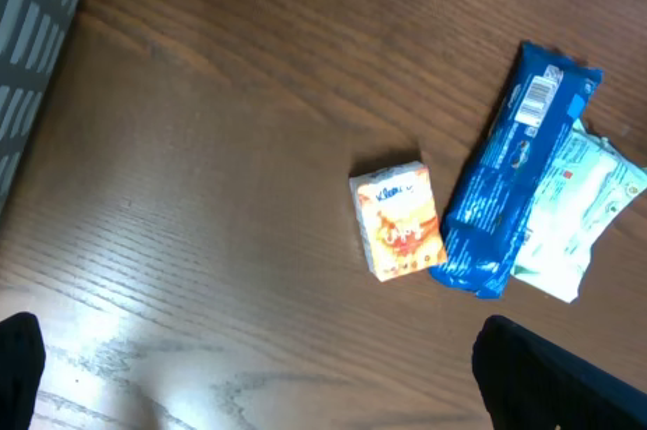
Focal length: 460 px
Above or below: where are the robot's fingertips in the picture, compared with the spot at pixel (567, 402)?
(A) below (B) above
(B) above
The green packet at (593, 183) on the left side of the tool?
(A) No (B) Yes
(A) No
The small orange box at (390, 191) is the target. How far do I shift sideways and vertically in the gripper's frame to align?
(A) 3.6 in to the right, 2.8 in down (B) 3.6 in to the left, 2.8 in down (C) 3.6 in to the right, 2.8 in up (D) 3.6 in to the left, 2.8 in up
(A) 3.6 in to the right, 2.8 in down
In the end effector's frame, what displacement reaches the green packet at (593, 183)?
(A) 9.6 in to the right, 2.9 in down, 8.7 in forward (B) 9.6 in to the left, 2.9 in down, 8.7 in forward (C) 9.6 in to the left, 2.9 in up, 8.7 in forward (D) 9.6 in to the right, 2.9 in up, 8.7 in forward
(A) 9.6 in to the right, 2.9 in down, 8.7 in forward
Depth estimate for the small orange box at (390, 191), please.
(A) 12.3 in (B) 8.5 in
(A) 12.3 in
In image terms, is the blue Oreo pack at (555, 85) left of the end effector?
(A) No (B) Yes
(A) No
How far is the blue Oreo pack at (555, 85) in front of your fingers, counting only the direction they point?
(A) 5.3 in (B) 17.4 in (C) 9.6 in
(C) 9.6 in
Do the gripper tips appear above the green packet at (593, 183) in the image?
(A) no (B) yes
(A) no
